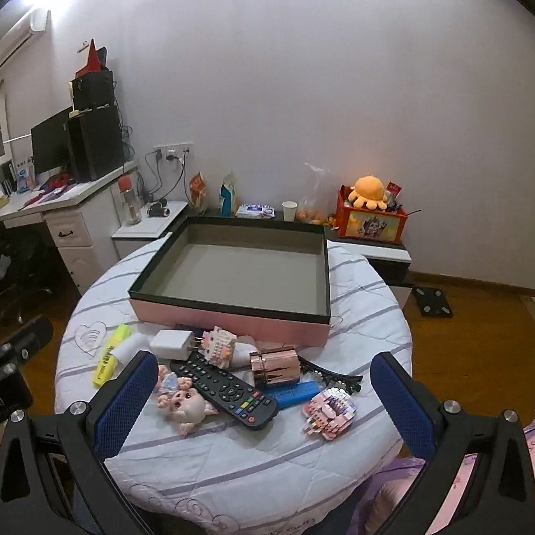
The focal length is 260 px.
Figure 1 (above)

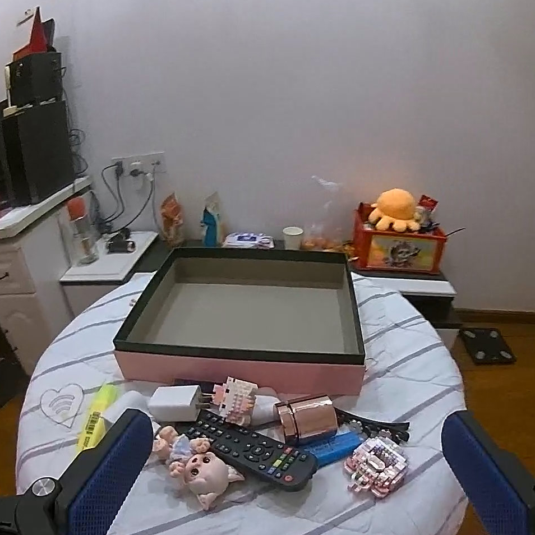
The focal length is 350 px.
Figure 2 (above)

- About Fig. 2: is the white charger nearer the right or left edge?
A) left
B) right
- A)
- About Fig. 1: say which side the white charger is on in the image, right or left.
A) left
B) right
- A)
